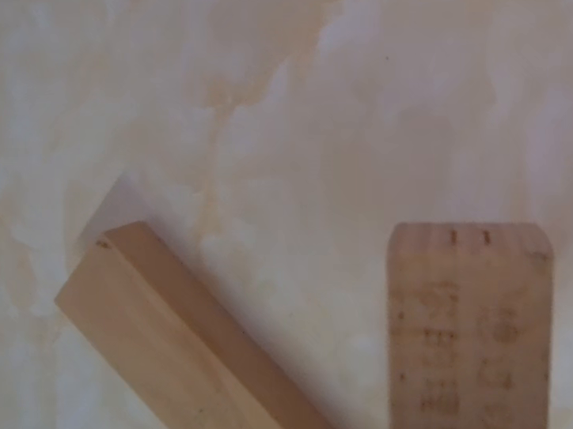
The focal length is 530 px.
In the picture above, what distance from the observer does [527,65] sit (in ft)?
0.351

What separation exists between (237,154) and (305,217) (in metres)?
0.023

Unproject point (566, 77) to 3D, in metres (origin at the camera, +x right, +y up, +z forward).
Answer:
(0.060, 0.028, 0.103)

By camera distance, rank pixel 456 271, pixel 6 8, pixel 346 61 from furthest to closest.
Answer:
pixel 6 8
pixel 346 61
pixel 456 271

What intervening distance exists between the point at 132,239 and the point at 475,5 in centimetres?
10.2

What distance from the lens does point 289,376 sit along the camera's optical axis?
5.90 inches

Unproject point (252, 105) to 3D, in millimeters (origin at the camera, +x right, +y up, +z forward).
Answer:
(-7, 26, 140)

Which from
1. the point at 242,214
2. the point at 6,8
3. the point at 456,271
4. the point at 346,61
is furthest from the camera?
the point at 6,8

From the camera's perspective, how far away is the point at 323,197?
5.36 inches

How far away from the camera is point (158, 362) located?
0.150 m

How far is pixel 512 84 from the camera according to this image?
0.109 m

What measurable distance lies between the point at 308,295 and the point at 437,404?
67 millimetres

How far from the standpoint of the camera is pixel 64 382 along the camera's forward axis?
7.31 inches

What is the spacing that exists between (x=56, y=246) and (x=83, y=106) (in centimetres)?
3.9

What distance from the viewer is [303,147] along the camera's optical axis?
136mm

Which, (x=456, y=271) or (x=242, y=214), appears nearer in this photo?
(x=456, y=271)

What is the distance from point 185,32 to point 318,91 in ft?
0.124

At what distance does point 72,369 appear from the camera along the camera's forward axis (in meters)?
0.183

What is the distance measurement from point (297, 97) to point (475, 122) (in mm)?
44

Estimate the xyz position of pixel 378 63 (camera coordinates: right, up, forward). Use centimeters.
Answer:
(2.2, 3.3, 12.3)

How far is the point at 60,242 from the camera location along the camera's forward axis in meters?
0.176

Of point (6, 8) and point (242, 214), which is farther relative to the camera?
point (6, 8)
